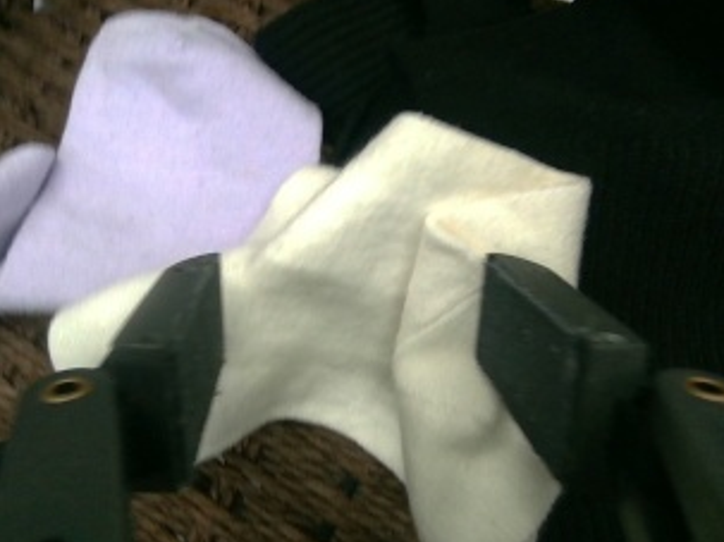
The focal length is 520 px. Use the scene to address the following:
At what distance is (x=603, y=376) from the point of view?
0.071 meters

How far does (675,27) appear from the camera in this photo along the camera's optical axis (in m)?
0.129

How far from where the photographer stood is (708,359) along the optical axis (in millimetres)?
113

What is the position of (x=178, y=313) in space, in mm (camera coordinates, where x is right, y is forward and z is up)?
(-27, 75, -6)

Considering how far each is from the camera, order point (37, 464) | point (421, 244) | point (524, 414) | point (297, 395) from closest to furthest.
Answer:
point (37, 464) → point (524, 414) → point (421, 244) → point (297, 395)

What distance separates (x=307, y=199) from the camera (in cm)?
11.8

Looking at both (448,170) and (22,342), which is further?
(22,342)

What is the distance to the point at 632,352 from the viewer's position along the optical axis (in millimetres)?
70

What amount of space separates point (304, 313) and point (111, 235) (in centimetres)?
6.7

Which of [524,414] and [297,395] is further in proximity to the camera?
[297,395]

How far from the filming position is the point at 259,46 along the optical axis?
0.473 ft

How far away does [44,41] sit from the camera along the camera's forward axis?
17.4cm

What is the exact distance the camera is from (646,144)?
12.0cm

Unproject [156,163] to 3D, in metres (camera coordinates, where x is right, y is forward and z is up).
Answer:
(-0.059, 0.145, 0.031)

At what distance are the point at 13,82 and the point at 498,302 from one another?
0.589 feet

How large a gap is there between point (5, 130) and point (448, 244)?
0.513 feet

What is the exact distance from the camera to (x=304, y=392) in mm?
128

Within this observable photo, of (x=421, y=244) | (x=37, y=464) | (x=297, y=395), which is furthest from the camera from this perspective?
(x=297, y=395)

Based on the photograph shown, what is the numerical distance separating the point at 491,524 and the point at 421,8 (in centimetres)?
12.2

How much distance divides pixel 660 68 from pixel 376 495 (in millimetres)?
125

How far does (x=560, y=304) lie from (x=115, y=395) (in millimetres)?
63

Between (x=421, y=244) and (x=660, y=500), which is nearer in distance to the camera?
(x=660, y=500)

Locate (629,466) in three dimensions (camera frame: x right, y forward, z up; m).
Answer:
(0.034, 0.071, -0.025)
